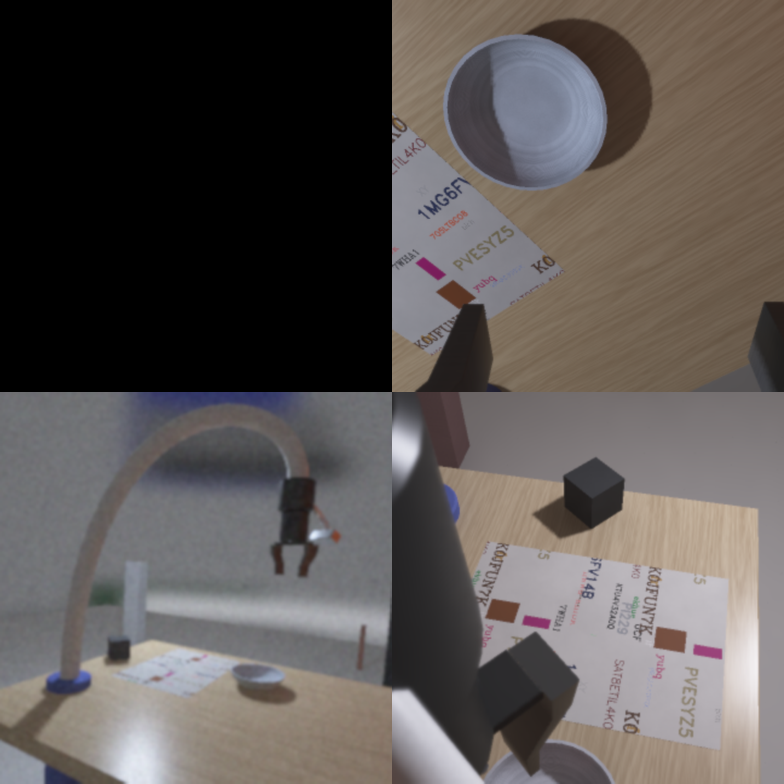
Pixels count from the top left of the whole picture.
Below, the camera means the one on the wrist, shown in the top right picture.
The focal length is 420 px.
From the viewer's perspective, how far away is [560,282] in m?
0.443

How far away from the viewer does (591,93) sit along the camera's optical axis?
0.319 meters

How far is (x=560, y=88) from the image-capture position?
13.11 inches

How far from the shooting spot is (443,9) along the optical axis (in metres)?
0.307

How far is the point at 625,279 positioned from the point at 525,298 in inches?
4.40

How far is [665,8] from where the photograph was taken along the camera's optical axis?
30.6 cm

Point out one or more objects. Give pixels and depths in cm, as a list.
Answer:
- bowl (525, 112): 34.3 cm

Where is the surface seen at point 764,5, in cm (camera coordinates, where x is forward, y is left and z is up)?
(30.5, -13.0, 14.0)

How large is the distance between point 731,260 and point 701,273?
3.3cm

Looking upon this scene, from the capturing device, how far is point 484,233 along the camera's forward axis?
0.411 metres

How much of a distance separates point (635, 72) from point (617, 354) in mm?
337

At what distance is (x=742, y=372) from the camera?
171.1 centimetres

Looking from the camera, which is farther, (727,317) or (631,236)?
(727,317)

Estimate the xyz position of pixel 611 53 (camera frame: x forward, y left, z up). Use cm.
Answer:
(32.3, -1.8, 11.0)

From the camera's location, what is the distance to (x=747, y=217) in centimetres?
40.0

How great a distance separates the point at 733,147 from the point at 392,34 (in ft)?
0.951
